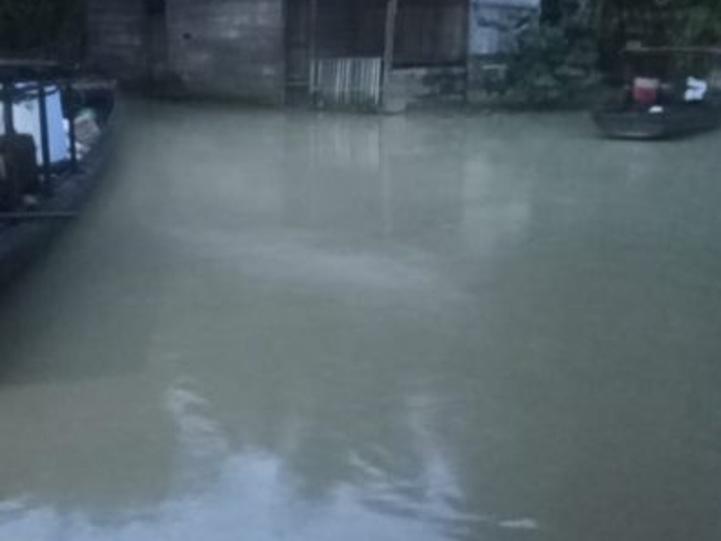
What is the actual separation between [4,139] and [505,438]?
4228mm

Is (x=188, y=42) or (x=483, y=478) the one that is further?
(x=188, y=42)

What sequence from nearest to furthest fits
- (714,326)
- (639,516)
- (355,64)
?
(639,516)
(714,326)
(355,64)

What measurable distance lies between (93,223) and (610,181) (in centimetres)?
561

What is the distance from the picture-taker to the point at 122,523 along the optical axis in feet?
16.8

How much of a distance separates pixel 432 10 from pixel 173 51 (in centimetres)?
489

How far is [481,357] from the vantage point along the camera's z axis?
7.33m

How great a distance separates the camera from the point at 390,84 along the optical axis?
851 inches

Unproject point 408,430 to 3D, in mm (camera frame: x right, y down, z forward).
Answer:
(224, 751, 6200)

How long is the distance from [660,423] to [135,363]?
2.81m

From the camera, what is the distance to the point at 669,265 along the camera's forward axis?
9885 mm

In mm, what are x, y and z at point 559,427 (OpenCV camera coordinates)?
(931, 733, 6241)

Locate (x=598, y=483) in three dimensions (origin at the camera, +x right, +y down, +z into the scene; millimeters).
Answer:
(985, 886, 5554)

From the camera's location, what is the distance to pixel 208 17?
23.6m

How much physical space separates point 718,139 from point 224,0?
9.50 meters

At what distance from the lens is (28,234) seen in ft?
25.7

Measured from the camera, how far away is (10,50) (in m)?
23.3

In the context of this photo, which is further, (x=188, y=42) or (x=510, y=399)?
(x=188, y=42)

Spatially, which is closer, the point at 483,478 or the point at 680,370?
the point at 483,478

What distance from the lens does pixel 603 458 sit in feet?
19.2

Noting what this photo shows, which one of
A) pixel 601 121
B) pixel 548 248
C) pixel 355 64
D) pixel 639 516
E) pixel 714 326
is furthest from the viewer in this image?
pixel 355 64

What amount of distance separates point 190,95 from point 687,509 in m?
19.6

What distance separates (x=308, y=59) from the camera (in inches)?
897
